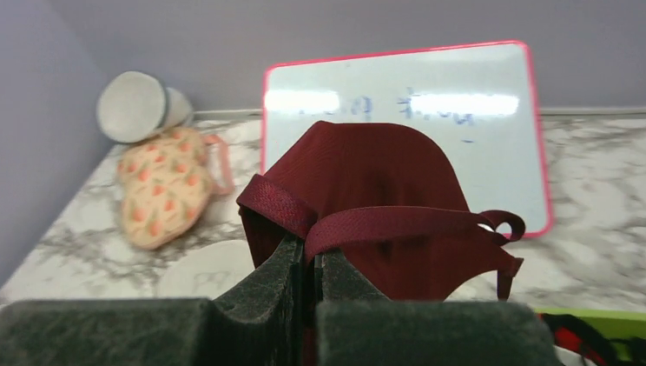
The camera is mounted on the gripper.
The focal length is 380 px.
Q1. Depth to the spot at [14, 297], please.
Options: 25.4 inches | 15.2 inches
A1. 25.4 inches

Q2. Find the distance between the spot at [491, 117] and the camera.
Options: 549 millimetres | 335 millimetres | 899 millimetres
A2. 549 millimetres

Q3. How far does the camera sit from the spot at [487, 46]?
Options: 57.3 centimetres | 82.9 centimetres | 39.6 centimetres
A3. 57.3 centimetres

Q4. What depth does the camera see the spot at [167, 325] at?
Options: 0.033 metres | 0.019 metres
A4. 0.033 metres

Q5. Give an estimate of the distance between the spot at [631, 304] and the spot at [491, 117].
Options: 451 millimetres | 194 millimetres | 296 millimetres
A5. 296 millimetres

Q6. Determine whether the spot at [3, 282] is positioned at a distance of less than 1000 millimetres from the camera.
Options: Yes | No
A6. Yes

